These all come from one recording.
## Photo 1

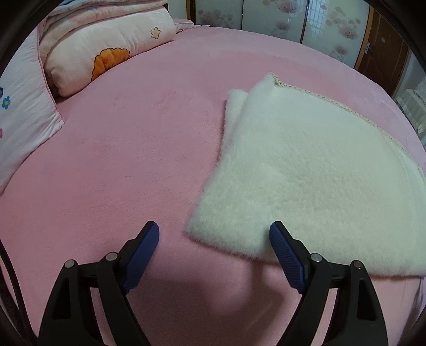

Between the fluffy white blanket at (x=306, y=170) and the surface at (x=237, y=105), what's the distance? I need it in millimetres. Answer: 122
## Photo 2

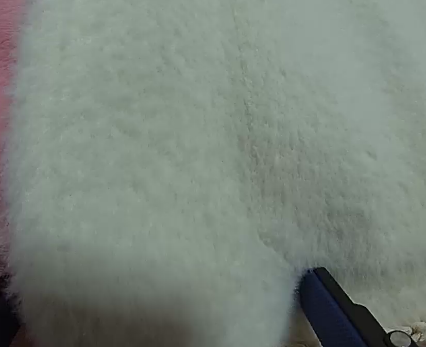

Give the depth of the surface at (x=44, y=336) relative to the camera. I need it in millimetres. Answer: 75
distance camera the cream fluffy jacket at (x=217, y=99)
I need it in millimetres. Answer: 102
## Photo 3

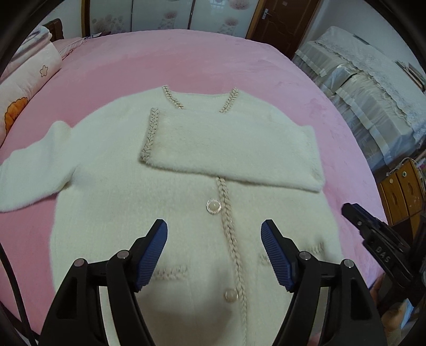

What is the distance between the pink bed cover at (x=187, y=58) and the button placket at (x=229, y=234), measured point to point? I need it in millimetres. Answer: 642
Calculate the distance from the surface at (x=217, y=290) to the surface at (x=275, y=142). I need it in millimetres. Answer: 305
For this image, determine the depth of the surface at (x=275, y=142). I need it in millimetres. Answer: 338
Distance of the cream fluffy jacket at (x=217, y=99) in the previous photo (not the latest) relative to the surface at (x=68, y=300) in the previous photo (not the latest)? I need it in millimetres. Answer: 77
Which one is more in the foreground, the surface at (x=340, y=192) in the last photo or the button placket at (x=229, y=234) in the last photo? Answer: button placket at (x=229, y=234) in the last photo
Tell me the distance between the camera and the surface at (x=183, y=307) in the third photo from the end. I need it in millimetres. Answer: 92
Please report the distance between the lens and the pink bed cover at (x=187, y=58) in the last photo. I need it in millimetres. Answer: 514
